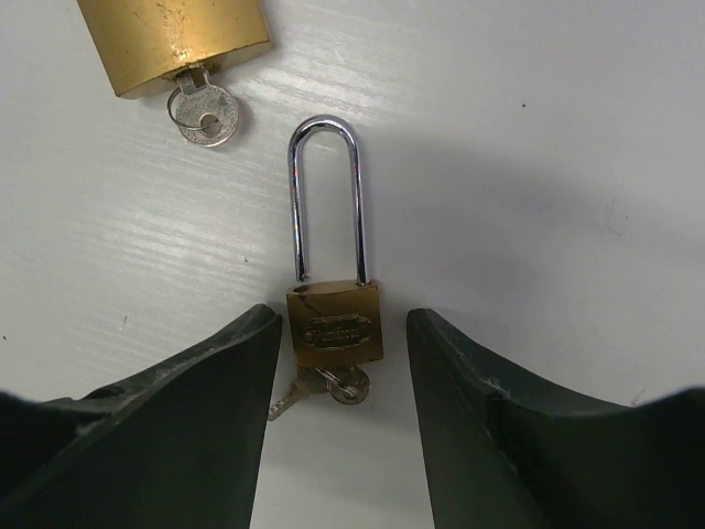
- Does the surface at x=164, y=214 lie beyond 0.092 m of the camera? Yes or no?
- yes
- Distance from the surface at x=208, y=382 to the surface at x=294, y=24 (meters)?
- 0.107 m
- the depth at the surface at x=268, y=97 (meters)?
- 0.135 m
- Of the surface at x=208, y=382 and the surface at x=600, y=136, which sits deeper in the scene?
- the surface at x=600, y=136
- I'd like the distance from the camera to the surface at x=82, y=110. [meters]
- 0.137 m
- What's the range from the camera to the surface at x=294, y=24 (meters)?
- 0.130 m
